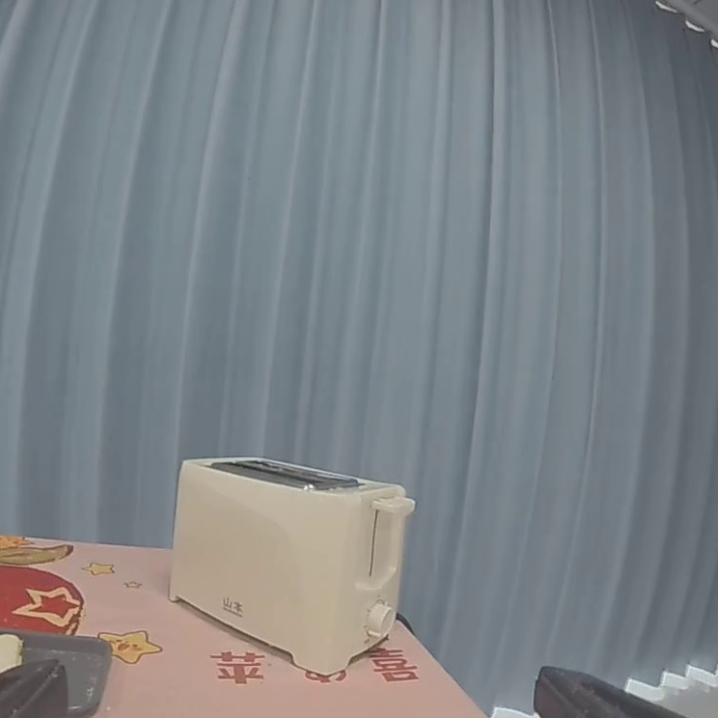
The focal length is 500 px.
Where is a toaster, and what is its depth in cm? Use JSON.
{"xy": [289, 552], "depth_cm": 42.7}
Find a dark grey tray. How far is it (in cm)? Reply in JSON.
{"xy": [83, 655], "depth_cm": 38.1}
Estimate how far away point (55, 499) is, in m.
1.142
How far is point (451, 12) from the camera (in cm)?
122.0
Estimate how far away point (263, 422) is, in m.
1.198
